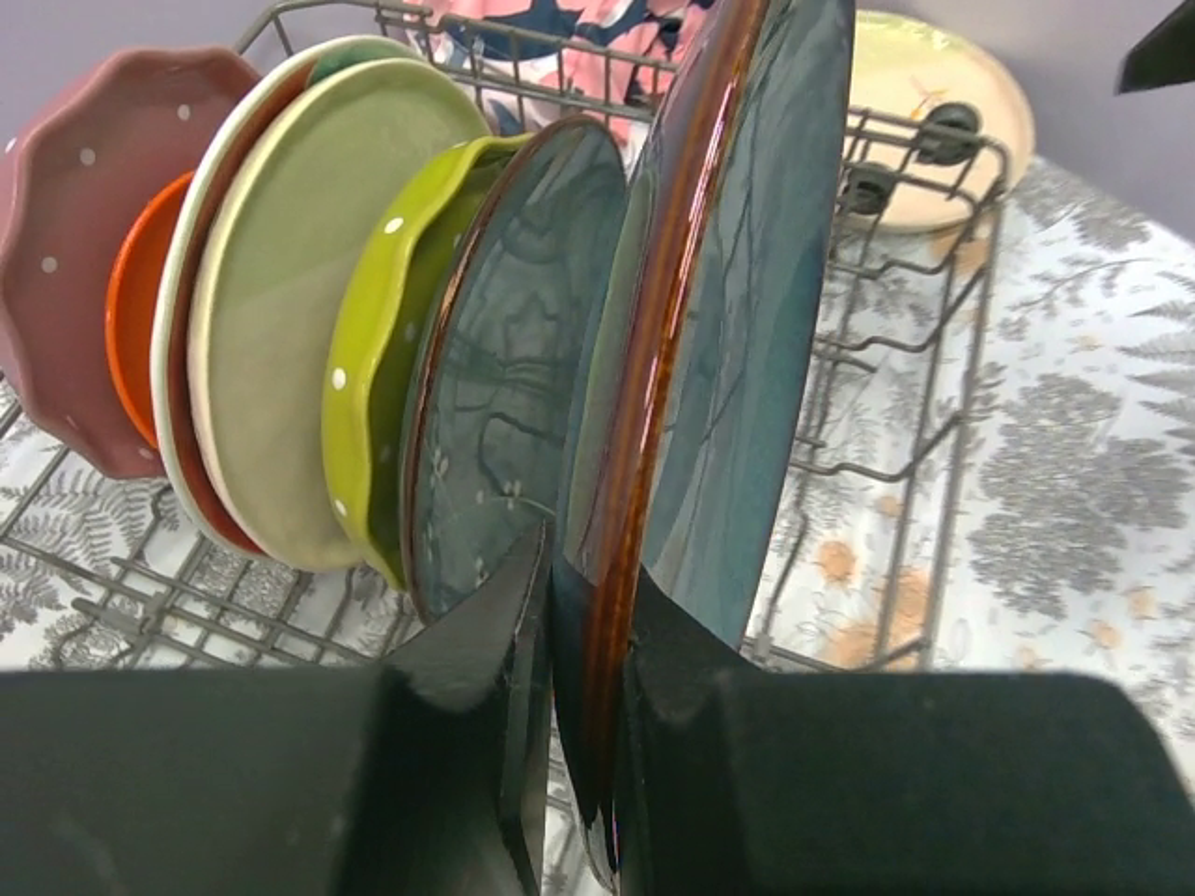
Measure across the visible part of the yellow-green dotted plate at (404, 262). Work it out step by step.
Real size ≈ 13.8 cm
Opposite edges: (348, 535), (453, 148)
Size in the image = √((453 - 348)² + (535 - 148)²) = 401 px
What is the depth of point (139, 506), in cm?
39.3
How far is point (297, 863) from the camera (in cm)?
3.0
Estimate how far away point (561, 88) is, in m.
0.45
